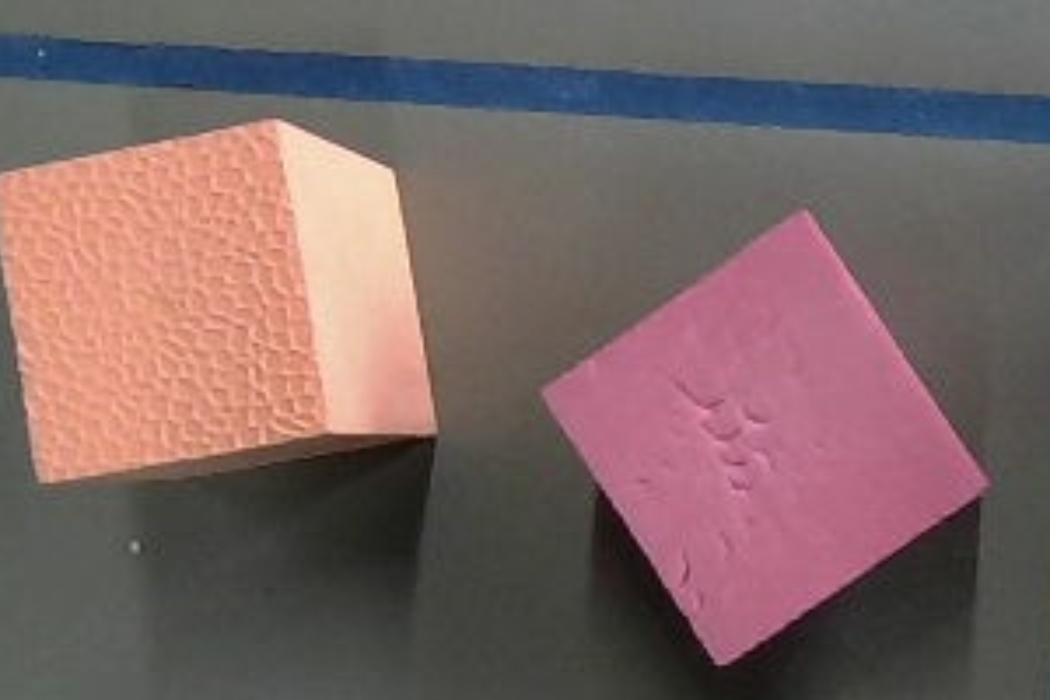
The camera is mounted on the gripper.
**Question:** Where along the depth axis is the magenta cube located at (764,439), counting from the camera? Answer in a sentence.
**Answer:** From the viewpoint of this photo, the magenta cube located at (764,439) is 29.5 cm away.

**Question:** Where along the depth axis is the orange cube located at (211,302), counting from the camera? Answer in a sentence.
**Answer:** From the viewpoint of this photo, the orange cube located at (211,302) is 30.4 cm away.

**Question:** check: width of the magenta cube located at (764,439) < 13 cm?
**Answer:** Yes

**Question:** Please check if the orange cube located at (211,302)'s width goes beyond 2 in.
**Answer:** Yes

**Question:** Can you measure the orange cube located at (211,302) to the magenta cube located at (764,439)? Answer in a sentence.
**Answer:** The magenta cube located at (764,439) lies at a distance from the orange cube located at (211,302) of about 10.7 cm.

